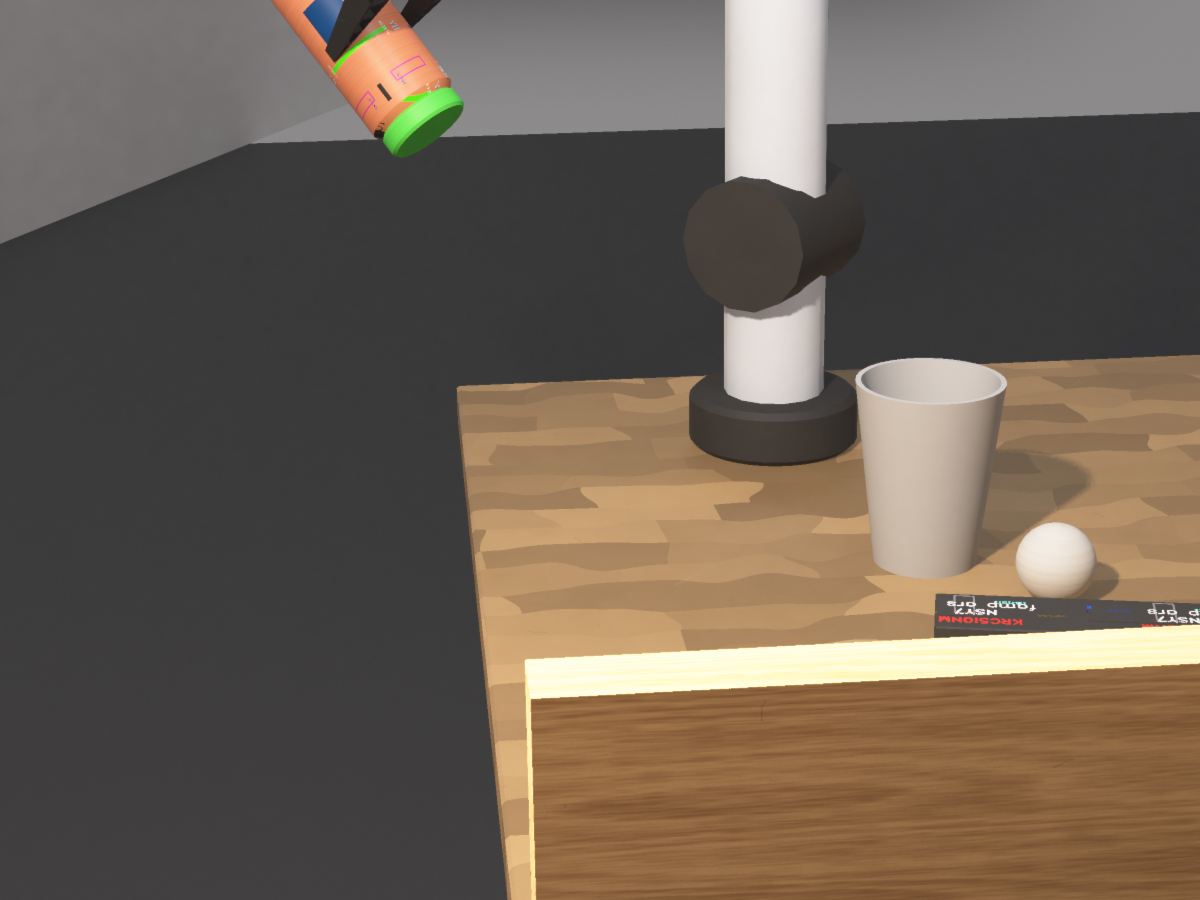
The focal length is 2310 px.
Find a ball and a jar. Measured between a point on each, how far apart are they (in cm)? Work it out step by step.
Ball: at (1056, 561), depth ≈ 121.4 cm
Jar: at (381, 74), depth ≈ 153.1 cm
Difference in the image plane ≈ 49.3 cm
Depth difference = 153.1 - 121.4 = 31.7 cm
Distance = √(difference in the image plane² + depth difference²) = √(49.3² + 31.7²) = 58.6 cm
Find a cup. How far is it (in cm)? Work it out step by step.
Position in the image: (928, 461)
Opposite edges: (931, 358), (931, 578)
Size in the image = 578 - 358 = 220 px
Physical size ≈ 12.6 cm
Depth = focal length · physical size / size in the image = 2310 · 12.6 / 220 = 132.3 cm
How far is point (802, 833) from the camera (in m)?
0.51
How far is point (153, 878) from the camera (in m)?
2.27
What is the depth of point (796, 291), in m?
1.42
